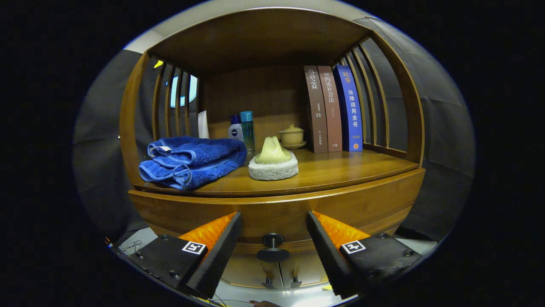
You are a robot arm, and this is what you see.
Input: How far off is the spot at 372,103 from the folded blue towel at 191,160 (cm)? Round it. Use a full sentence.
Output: Measured in 3D, the distance from the folded blue towel at 191,160 to the spot at 372,103 is 40 cm.
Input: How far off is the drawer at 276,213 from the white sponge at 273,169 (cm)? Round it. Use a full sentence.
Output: Measured in 3D, the distance from the white sponge at 273,169 to the drawer at 276,213 is 6 cm.
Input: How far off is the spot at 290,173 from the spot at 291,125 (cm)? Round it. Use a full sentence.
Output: Measured in 3D, the distance from the spot at 291,125 to the spot at 290,173 is 26 cm.
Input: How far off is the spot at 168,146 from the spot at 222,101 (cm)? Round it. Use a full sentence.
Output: Measured in 3D, the distance from the spot at 222,101 to the spot at 168,146 is 31 cm.
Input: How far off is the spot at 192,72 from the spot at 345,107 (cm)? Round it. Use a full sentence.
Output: Measured in 3D, the distance from the spot at 345,107 to the spot at 192,72 is 52 cm.
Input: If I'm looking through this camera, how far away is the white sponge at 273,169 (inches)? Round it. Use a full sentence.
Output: Relative to the camera, the white sponge at 273,169 sits at a depth of 7 in.
